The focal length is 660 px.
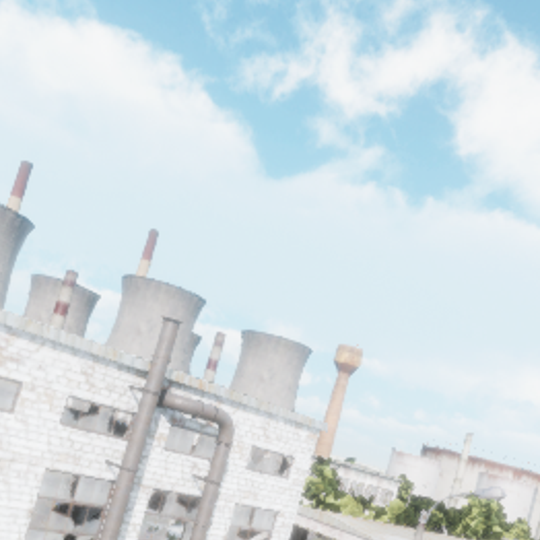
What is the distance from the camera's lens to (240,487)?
87.7 feet

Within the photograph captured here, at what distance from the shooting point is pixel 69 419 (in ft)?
131

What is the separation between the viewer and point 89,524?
3775cm

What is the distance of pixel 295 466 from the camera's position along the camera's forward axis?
1146 inches

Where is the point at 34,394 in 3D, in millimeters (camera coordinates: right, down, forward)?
(-7646, 4183, 20570)

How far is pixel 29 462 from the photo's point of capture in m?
20.4

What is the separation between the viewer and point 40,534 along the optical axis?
38.3m

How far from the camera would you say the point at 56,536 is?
3868 cm

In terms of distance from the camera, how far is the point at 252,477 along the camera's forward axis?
1072 inches

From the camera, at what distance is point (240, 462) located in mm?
26744
